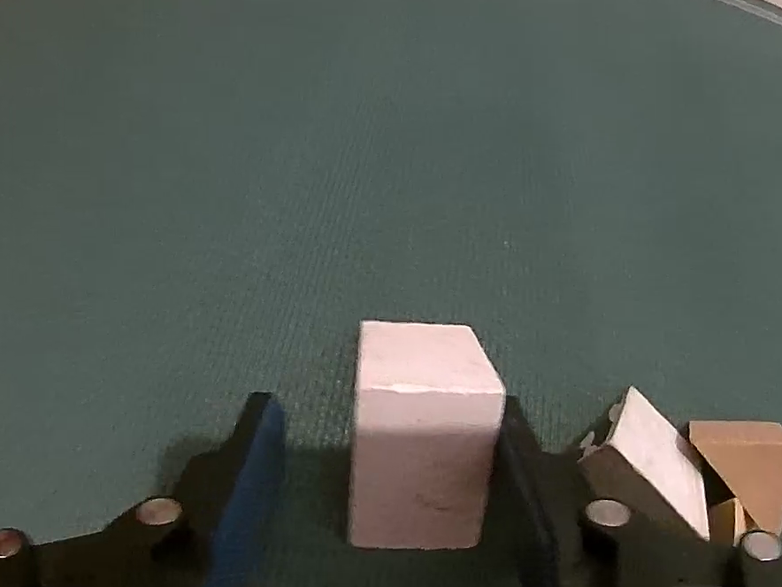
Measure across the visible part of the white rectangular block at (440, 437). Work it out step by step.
Actual span ~ 2.9 cm
Edges: (353, 433), (494, 440)
Apparent span = sqrt((494 - 353)**2 + (440 - 433)**2) = 141 px
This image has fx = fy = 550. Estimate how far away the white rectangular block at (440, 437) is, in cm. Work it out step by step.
Distance from the camera = focal length * actual span / apparent span = 550 * 2.9 / 141 = 11.3 cm
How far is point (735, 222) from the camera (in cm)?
17.8
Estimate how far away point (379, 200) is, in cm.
17.0
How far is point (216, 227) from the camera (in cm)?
16.0
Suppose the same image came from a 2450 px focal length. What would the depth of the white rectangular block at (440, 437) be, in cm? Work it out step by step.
Distance from the camera = focal length * actual span / apparent span = 2450 * 2.9 / 141 = 50.4 cm
